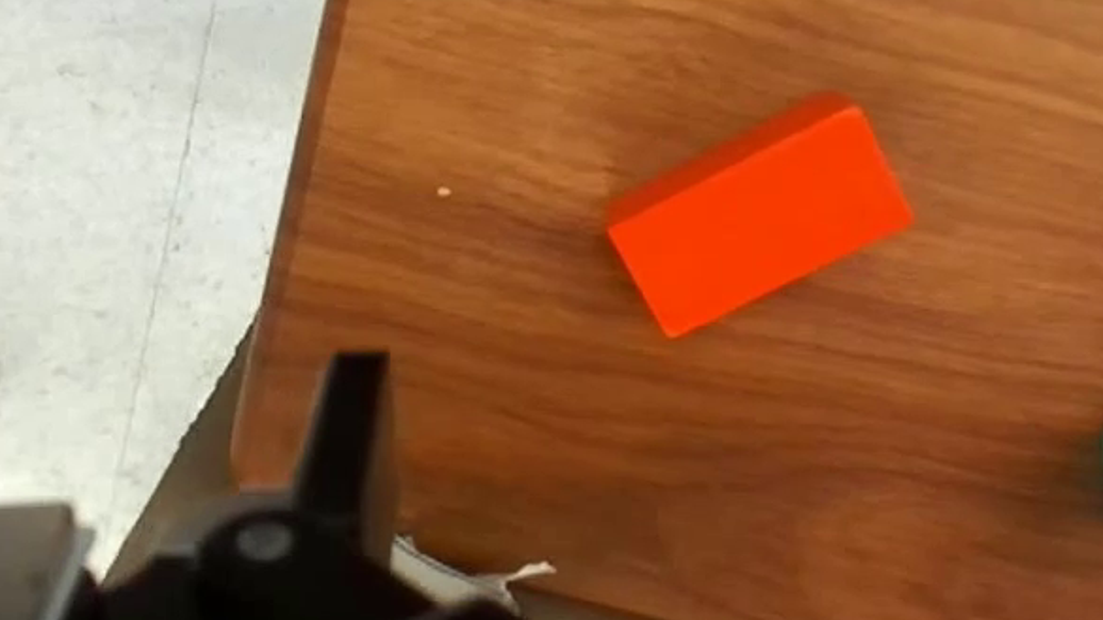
**What's the grasp width for the orange block at pixel [779, 204]? Reply in plain English.**
Best guess: 0.034 m.

**What's the end-to-end length of the orange block at pixel [779, 204]? Reply in plain English.**
0.060 m or so.

